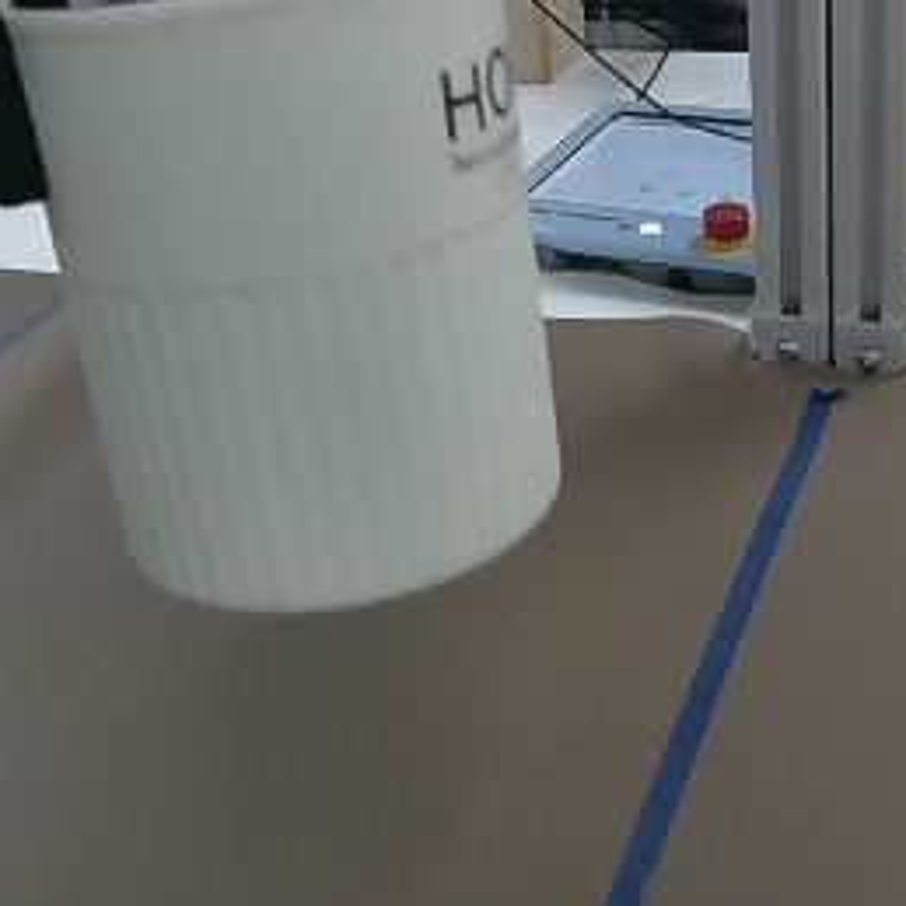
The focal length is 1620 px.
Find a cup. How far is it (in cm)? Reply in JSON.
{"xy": [274, 127], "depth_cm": 23.6}
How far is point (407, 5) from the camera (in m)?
0.237
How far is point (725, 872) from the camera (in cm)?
44.7
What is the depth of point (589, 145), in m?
1.157
